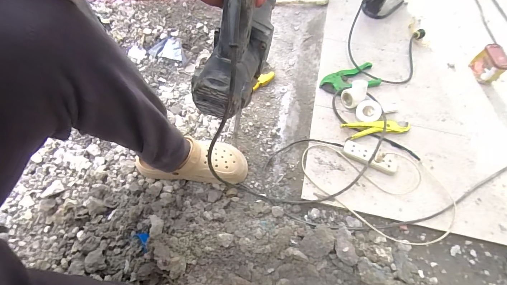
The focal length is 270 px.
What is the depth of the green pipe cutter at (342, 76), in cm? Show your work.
Edges: (319, 83), (371, 67)
Actual size parallel to the image plane ~ 17.4 cm
Size in the image = sqrt((371 - 319)**2 + (83 - 67)**2) = 54 px
Distance = focal length * actual size / size in the image = 270 * 17.4 / 54 = 87.0 cm
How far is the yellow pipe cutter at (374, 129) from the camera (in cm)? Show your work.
Edges: (349, 136), (409, 129)
Actual size parallel to the image plane ~ 17.6 cm
Size in the image = sqrt((409 - 349)**2 + (136 - 129)**2) = 60 px
Distance = focal length * actual size / size in the image = 270 * 17.6 / 60 = 79.2 cm
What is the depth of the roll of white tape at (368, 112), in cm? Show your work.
Edges: (355, 110), (382, 110)
Actual size parallel to the image plane ~ 7.9 cm
Size in the image = 382 - 355 = 27 px
Distance = focal length * actual size / size in the image = 270 * 7.9 / 27 = 79.0 cm
